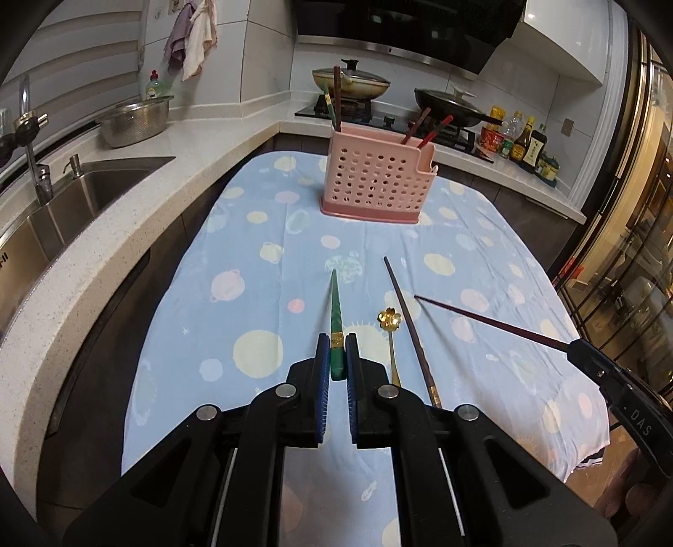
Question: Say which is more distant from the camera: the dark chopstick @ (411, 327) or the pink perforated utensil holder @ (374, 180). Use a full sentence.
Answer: As for the dark chopstick @ (411, 327) and the pink perforated utensil holder @ (374, 180), the farther away is the pink perforated utensil holder.

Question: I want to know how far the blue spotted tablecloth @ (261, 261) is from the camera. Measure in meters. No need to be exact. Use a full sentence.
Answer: The blue spotted tablecloth @ (261, 261) is at a depth of 0.33 meters.

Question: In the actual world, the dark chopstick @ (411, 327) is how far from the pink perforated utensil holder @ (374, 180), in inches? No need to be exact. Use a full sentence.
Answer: Going straight from the dark chopstick @ (411, 327) to the pink perforated utensil holder @ (374, 180) covers 9 inches.

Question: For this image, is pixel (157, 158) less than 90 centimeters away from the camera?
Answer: Yes.

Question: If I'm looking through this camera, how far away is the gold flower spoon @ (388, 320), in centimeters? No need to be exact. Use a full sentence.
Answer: From where the picture was taken, the gold flower spoon @ (388, 320) is about 29 centimeters away.

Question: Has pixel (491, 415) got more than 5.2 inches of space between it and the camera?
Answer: Yes.

